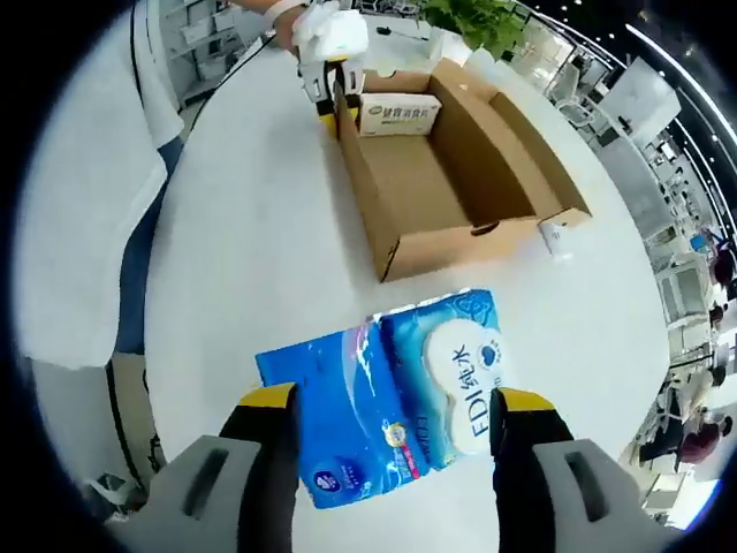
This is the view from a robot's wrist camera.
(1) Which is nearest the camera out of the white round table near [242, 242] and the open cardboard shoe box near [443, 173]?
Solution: the white round table
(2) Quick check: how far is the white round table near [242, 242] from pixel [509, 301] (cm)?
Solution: 33.3 cm
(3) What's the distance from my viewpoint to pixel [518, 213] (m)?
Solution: 0.234 m
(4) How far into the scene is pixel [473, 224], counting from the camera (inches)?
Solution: 11.9 in
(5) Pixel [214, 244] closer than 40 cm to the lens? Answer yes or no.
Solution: yes
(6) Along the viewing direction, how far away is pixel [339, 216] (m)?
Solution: 0.277 m
